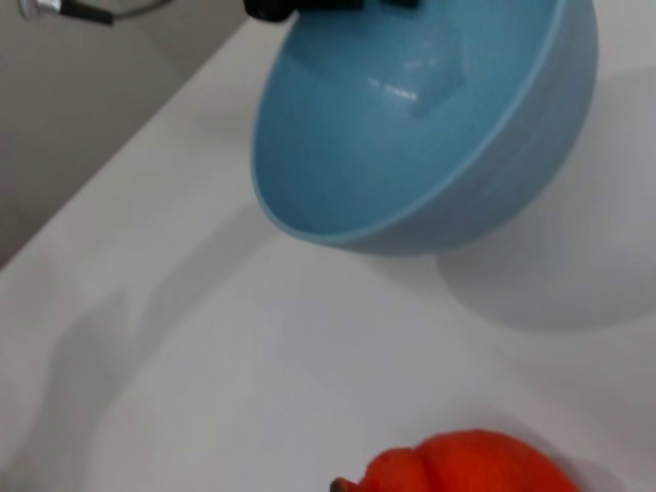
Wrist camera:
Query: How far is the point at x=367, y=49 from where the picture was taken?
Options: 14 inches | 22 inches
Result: 14 inches
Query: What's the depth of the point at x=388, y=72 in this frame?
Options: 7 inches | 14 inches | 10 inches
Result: 14 inches
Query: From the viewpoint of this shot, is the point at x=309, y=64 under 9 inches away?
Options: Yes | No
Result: No
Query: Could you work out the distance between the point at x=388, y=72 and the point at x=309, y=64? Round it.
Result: 2 inches
